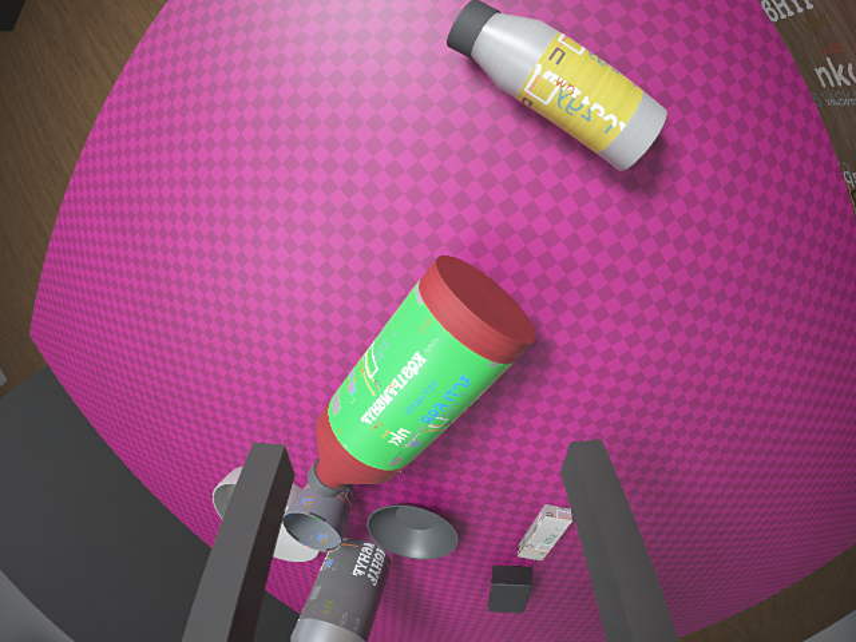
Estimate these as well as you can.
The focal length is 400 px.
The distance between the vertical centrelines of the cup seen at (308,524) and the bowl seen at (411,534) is 7.9 cm.
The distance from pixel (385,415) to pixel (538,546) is 21.2 cm.
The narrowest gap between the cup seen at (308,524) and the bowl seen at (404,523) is 1.6 cm.
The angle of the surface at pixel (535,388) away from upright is 90 deg.
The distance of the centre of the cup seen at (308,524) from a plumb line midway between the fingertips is 20.5 cm.
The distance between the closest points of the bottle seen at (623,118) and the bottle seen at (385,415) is 9.0 cm.
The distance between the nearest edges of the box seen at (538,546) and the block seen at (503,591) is 3.3 cm.
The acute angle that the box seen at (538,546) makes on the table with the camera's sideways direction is 78 deg.
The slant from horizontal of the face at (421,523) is 2 deg.
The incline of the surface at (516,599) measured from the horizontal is 0 deg.
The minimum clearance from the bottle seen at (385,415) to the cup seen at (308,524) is 1.8 cm.
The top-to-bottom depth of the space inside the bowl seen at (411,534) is 2.0 cm.
